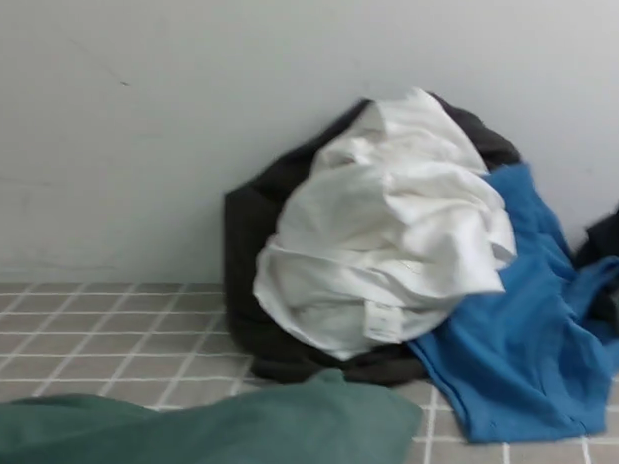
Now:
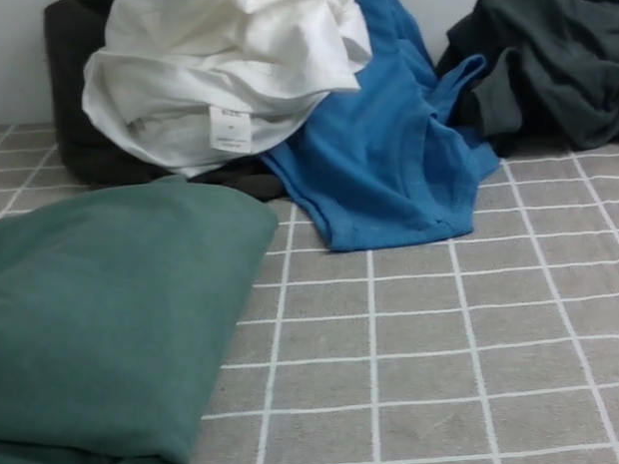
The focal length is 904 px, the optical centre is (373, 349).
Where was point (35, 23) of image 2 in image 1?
[213, 203]
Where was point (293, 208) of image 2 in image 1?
[434, 391]
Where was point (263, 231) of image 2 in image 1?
[408, 428]
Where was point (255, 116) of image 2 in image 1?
[405, 309]
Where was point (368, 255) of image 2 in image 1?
[505, 449]
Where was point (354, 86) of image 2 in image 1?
[499, 289]
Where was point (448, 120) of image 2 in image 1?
[585, 317]
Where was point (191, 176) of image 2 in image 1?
[344, 361]
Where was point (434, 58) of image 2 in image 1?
[573, 250]
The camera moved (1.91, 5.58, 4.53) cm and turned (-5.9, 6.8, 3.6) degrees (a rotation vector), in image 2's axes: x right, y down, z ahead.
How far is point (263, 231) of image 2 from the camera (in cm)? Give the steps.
In image 1: (408, 428)
Lens distortion: small
Without the rotation = (408, 428) rotated by (5.9, -6.8, -3.6) degrees = (303, 336)
Disparity in y = 336 - 231 = 105 px
Pixels from centre = 336 - 349 = -13 px
Depth = (focal length * move down - pixels from centre * move ahead) / disparity = (904 * 5.58 - (-13) * 4.53) / 105 = (5044.32 - (-58.89)) / 105 = 5103.21 / 105 = 48.6 cm
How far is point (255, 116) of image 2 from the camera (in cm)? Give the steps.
In image 1: (405, 309)
Lens distortion: small
Without the rotation = (405, 309) rotated by (5.9, -6.8, -3.6) degrees = (292, 216)
Disparity in y = 216 - 116 = 100 px
Pixels from centre = 216 - 349 = -133 px
Depth = (focal length * move down - pixels from centre * move ahead) / disparity = (904 * 5.58 - (-133) * 4.53) / 100 = (5044.32 - (-602.49)) / 100 = 5646.81 / 100 = 56.5 cm
